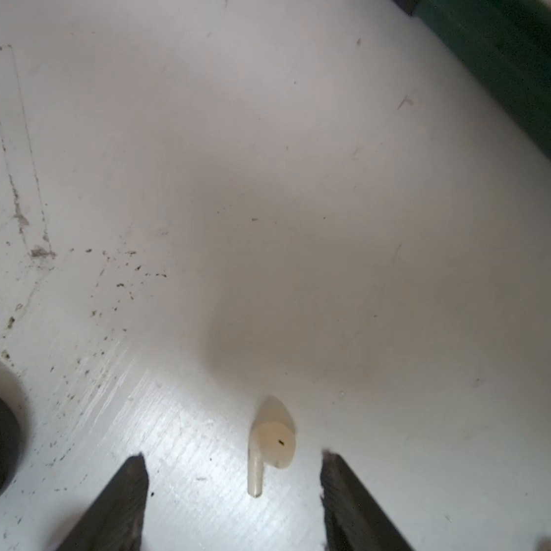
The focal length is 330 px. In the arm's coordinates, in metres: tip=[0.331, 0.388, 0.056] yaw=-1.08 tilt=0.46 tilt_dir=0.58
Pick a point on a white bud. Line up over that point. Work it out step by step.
White bud: at (270, 444)
Going straight down, the gripper lands at: (235, 418)
Error right in the image ≈ 0.015 m
Error up in the image ≈ -0.010 m
Image right, in the arm's axes = (cos(yaw), sin(yaw)) = (cos(-1.08), sin(-1.08)) = (0.471, -0.882)
Image up, in the arm's axes = (-sin(yaw), cos(yaw)) = (0.882, 0.471)
Move = error right × image right + error up × image up = 0.015 × (0.471, -0.882) + (-0.010) × (0.882, 0.471) = (-0.002, -0.018) m
Goal = tip + move = (0.331, 0.388) + (-0.002, -0.018) = (0.329, 0.370) m
Distance to move = √((-0.002)² + (-0.018)²) = 0.018 m
Lined up before moving (within 0.02 m)? 0.018 < 0.02, so yes
